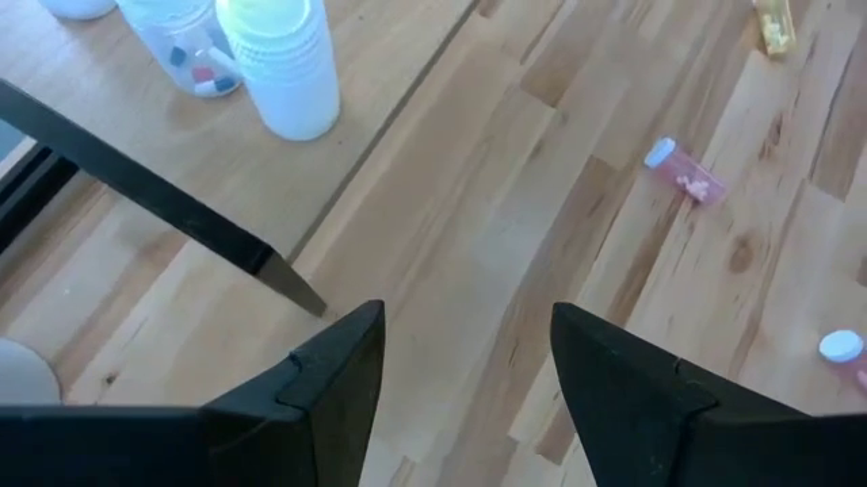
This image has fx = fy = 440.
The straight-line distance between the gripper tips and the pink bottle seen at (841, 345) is 15.2 in.
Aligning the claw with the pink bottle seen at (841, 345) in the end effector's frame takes 12.0 in to the right and 5.2 in down.
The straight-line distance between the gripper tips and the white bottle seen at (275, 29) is 4.0 in.
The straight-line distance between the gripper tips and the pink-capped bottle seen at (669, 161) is 12.8 in.
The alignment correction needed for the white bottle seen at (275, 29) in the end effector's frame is 2.3 in to the left and 2.8 in up.
